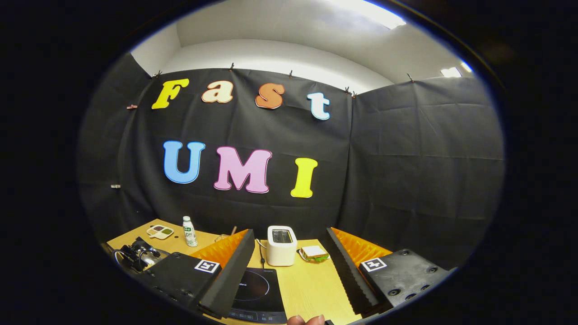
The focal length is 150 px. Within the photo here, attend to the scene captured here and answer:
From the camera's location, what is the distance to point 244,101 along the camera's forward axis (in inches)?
38.18

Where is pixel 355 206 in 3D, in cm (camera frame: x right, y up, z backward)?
(50.4, -35.3, -99.8)

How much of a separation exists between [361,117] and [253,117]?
0.939m

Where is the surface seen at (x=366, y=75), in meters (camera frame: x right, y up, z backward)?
(1.118, 1.495, -1.514)

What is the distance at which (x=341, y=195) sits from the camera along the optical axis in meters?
1.120

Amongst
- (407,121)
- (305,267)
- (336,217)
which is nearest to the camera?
(305,267)

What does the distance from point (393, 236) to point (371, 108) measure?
1175 mm

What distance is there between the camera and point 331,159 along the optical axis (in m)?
1.112

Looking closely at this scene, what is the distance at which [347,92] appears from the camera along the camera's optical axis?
1271mm

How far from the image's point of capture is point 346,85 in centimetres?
133.5

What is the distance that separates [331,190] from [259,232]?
66.0 cm

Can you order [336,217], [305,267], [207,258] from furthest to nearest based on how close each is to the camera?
1. [336,217]
2. [305,267]
3. [207,258]

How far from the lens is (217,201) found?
0.882 meters

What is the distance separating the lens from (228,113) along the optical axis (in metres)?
0.930

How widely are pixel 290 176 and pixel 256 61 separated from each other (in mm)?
1339

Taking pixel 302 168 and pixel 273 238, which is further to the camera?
pixel 302 168

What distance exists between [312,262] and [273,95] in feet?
4.274

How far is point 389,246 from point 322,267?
53.8 centimetres

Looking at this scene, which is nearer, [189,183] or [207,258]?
[207,258]

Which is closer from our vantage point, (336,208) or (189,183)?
(189,183)

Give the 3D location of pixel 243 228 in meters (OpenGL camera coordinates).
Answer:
(-0.336, -0.513, -0.915)

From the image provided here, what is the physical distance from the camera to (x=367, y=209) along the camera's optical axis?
35.68 inches

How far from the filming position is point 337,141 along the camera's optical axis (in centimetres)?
113.9
